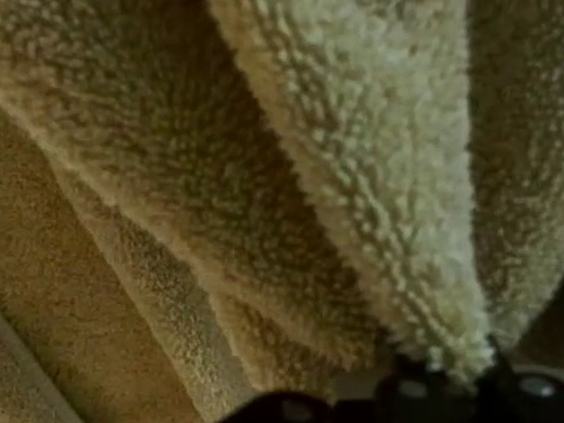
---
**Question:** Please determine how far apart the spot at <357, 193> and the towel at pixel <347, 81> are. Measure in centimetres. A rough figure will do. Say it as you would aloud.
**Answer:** two centimetres

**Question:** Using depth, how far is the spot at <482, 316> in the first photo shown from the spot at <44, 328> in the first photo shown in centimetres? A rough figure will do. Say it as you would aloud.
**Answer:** twenty-nine centimetres

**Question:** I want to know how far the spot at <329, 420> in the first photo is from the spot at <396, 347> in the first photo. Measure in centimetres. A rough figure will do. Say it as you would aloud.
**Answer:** three centimetres

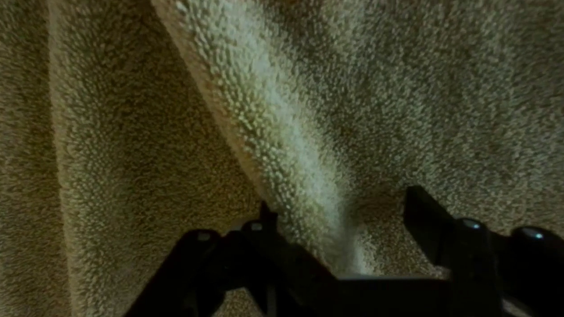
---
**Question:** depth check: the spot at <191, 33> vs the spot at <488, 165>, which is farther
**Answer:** the spot at <488, 165>

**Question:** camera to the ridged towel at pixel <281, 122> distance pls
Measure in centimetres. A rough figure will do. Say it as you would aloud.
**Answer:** twelve centimetres

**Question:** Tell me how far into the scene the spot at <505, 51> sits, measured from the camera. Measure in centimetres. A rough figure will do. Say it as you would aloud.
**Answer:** fourteen centimetres

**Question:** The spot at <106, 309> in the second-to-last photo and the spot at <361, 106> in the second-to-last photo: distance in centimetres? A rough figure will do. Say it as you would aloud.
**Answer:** twenty-seven centimetres

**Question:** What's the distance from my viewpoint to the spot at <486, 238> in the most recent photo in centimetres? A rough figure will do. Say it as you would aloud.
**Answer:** eleven centimetres

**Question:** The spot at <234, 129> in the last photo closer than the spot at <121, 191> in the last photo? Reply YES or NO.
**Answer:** YES

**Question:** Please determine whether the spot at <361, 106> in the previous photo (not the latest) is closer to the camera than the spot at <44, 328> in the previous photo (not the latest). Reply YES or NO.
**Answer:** YES

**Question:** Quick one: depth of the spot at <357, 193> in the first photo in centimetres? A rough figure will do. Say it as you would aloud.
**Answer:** thirteen centimetres

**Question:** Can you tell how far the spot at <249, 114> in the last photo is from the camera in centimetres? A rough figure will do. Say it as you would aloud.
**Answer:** twelve centimetres

